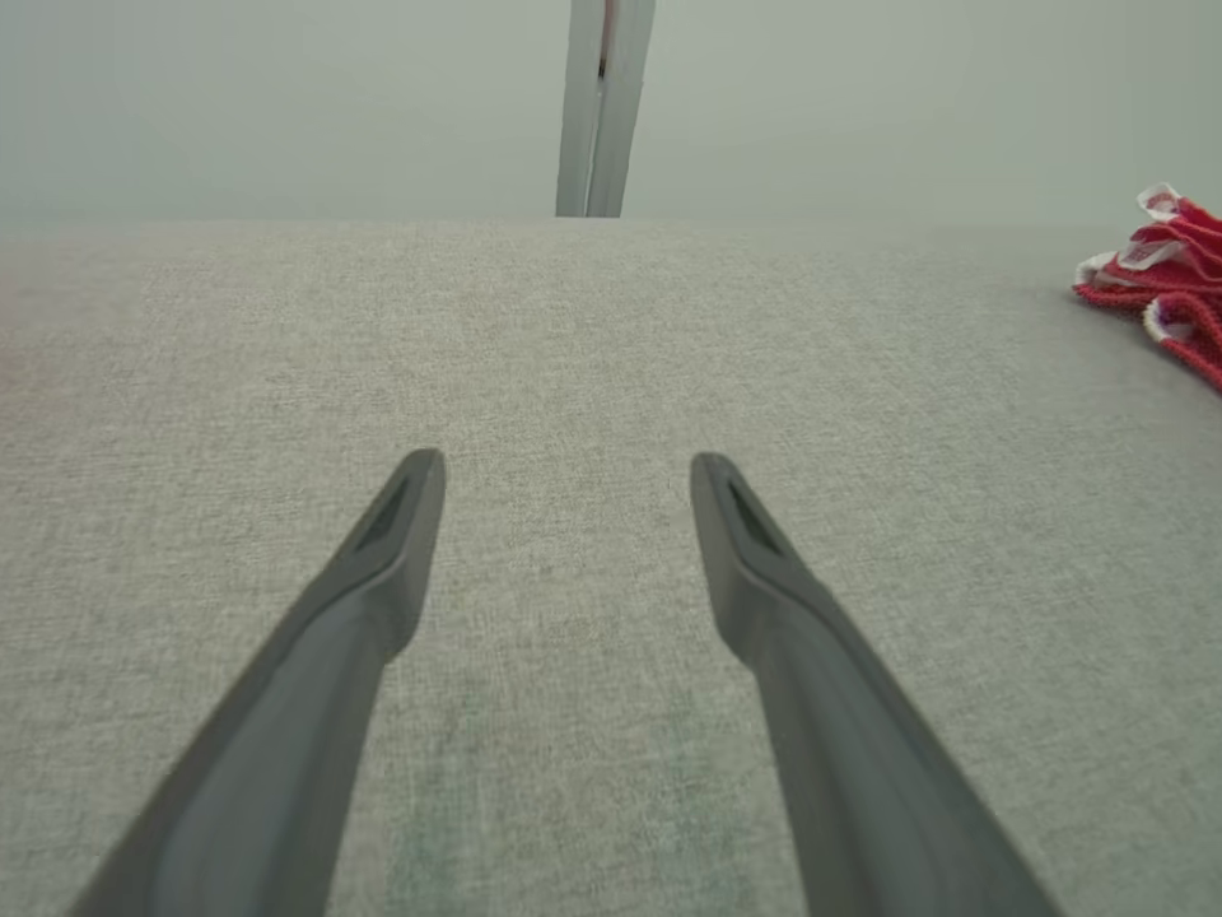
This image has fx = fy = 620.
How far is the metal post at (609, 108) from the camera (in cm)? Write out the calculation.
Real size: about 7.5 cm
Edges: (563, 104), (636, 111)
Size in the image = sqrt((636 - 563)^2 + (111 - 104)^2) = 73 px
Distance from the camera = focal length * real size / size in the image = 620 * 7.5 / 73 = 63.7 cm
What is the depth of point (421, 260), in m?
0.298
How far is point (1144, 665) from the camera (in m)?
0.159
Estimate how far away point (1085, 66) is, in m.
0.670
